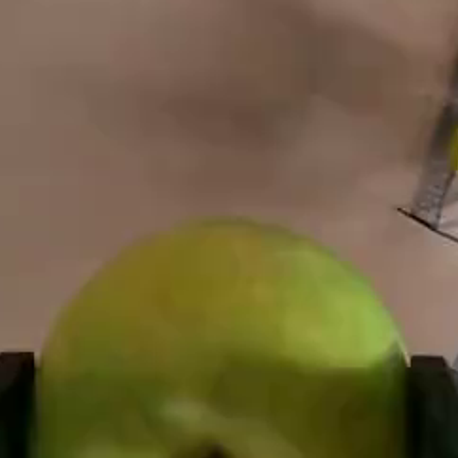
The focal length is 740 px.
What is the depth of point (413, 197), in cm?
106.1
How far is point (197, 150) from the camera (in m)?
0.72
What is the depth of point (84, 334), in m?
0.14
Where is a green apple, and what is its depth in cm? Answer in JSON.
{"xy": [216, 438], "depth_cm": 12.5}
